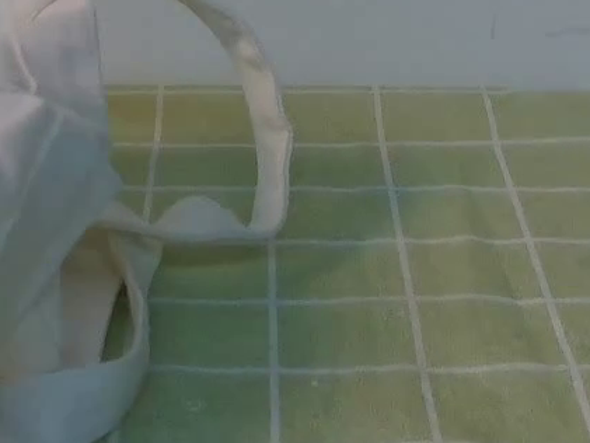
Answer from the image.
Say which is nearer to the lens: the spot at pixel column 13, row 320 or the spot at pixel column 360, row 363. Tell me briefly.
Going with the spot at pixel column 13, row 320.
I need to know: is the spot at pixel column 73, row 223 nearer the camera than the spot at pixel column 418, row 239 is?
yes
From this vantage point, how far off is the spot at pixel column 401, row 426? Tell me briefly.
Approximately 15.3 inches.
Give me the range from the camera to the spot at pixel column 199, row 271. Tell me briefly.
18.0 inches, roughly.
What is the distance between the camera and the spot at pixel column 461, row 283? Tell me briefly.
The camera is 18.2 inches from the spot at pixel column 461, row 283.
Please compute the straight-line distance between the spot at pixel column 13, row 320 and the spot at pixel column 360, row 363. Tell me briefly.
Close to 5.1 inches.
